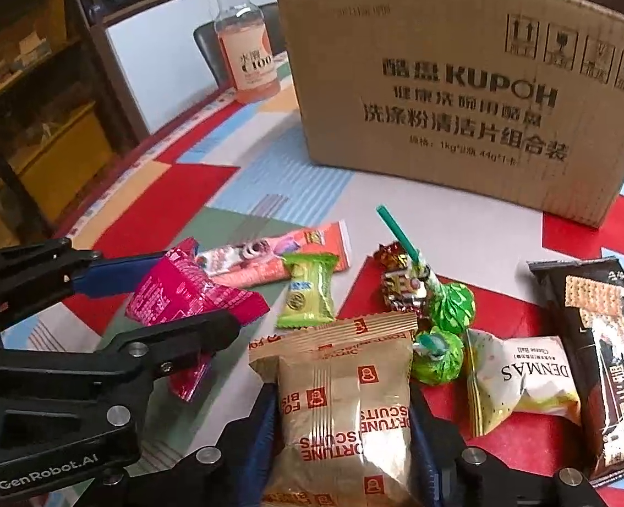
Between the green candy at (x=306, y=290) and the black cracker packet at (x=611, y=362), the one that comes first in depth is the black cracker packet.
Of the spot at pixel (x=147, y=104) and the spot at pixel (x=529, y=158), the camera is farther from the spot at pixel (x=147, y=104).
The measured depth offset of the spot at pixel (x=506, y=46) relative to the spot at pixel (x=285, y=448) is 4.8 cm.
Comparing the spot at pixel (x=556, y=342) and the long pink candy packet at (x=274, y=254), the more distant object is the long pink candy packet at (x=274, y=254).
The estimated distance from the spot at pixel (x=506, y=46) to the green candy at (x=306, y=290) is 17.1 cm.
